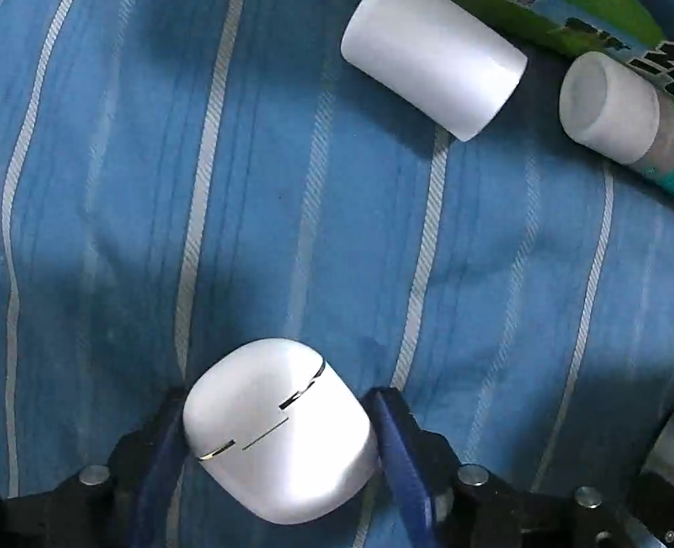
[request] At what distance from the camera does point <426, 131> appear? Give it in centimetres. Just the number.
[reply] 10.8
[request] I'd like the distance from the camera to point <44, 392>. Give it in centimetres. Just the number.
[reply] 10.0
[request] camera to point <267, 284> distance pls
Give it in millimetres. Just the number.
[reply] 106
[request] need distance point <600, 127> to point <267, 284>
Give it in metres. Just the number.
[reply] 0.109
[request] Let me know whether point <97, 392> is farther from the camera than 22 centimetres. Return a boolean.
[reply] false
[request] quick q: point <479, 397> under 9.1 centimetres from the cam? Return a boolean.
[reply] false
